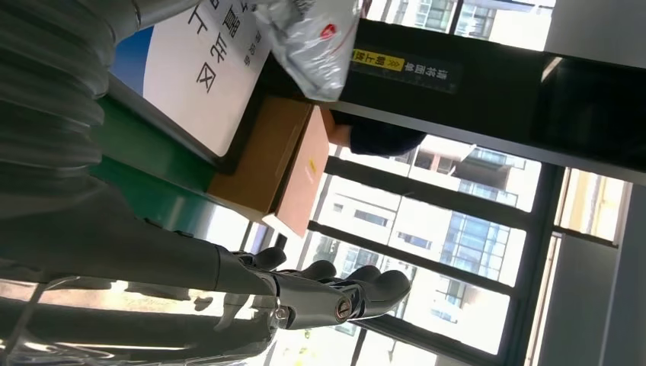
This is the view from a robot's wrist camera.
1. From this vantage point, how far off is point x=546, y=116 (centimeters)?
44.6 cm
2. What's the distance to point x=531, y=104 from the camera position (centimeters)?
45.1 cm
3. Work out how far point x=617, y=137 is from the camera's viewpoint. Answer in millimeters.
428 mm
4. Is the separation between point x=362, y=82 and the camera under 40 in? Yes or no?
yes
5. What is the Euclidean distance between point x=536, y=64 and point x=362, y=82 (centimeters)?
23.7 cm
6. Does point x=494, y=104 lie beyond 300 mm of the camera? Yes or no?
yes
